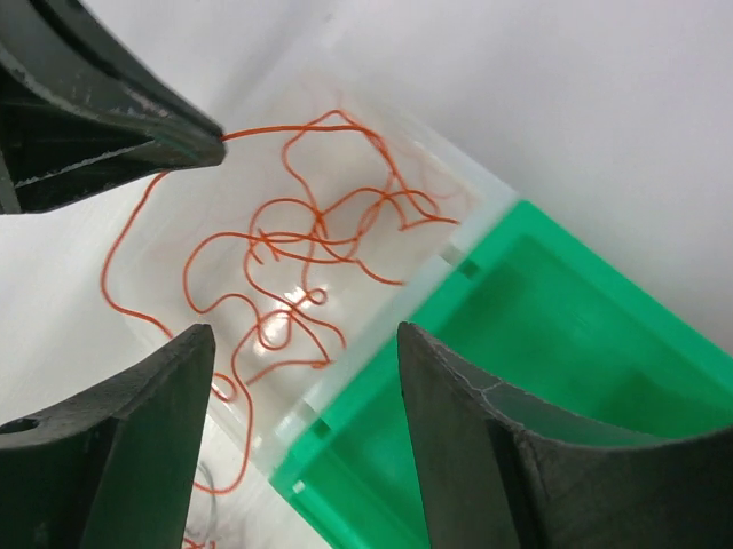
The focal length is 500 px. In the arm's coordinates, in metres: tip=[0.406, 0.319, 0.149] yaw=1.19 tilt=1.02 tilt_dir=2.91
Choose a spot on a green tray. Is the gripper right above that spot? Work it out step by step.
Green tray: at (534, 309)
Spot straight below the gripper: (362, 332)
Offset right in the picture ~ 0.090 m
Offset up in the picture ~ 0.011 m
Picture right, in the arm's axes = (cos(yaw), sin(yaw)) = (cos(1.19), sin(1.19)) = (0.372, 0.928)
Picture up, in the arm's axes = (-sin(yaw), cos(yaw)) = (-0.928, 0.372)
Move = offset right * picture right + offset up * picture up = 0.090 * (0.372, 0.928) + 0.011 * (-0.928, 0.372) = (0.023, 0.088) m
Target = tip + move = (0.406, 0.319) + (0.023, 0.088) = (0.429, 0.407) m
Length of the move = sqrt(0.023**2 + 0.088**2) = 0.091 m
Lined up (within 0.02 m)? 0.091 >= 0.02, so no
